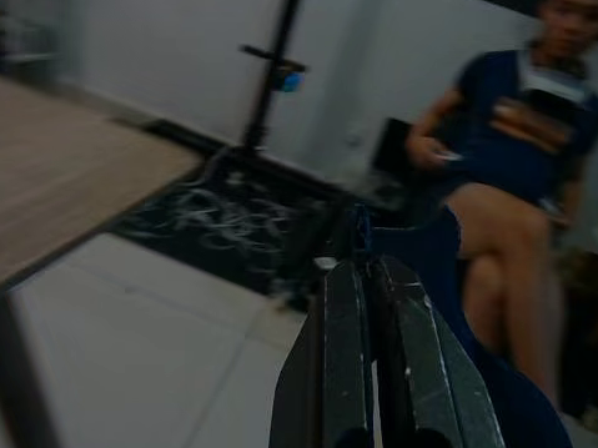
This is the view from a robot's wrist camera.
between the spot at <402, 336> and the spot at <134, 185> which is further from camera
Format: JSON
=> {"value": "spot at <134, 185>"}
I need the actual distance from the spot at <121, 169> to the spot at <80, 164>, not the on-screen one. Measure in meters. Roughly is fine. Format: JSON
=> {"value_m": 0.03}
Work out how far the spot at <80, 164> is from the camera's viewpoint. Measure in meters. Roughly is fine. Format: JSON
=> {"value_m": 0.38}
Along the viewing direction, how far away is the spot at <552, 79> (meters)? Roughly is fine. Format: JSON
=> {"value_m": 1.29}
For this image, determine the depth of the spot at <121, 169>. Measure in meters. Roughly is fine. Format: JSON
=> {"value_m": 0.40}
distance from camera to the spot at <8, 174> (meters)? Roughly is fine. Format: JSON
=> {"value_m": 0.34}
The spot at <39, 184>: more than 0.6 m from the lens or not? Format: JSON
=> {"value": false}
